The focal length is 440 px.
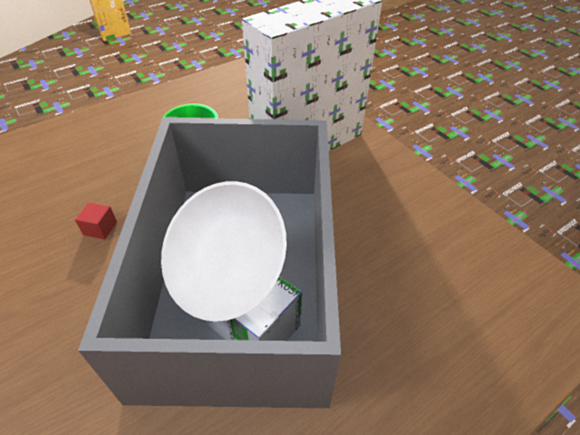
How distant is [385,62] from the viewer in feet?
8.702

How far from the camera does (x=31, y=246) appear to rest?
552mm

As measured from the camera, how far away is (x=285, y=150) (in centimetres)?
55.6

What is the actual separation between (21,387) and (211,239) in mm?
237

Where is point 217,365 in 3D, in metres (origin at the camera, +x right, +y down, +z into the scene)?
(-0.059, 0.119, 0.351)

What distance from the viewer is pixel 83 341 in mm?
339

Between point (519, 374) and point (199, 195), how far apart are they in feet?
1.224

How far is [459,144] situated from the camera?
6.987 ft

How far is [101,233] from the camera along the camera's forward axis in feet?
1.805

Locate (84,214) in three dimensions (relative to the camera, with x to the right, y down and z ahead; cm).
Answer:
(-25.6, -0.4, 54.7)

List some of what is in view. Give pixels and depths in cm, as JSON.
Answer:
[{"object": "bowl", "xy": [224, 251], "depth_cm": 42.9}, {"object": "box", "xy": [313, 63], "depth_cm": 54.3}, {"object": "block", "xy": [96, 220], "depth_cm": 54.0}]

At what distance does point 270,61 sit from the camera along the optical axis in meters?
0.503

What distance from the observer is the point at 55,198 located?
608 millimetres

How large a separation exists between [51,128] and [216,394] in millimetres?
545

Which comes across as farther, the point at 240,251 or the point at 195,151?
the point at 195,151

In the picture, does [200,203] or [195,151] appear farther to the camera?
[195,151]

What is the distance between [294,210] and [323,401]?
0.259m
